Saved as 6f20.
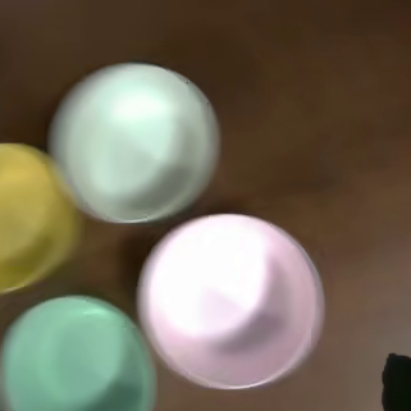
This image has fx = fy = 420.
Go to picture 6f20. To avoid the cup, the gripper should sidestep right.
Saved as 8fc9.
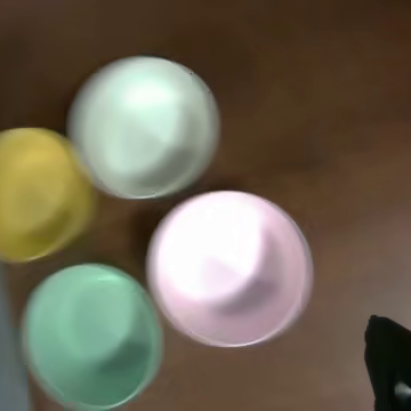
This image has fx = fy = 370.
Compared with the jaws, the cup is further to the left in the image.
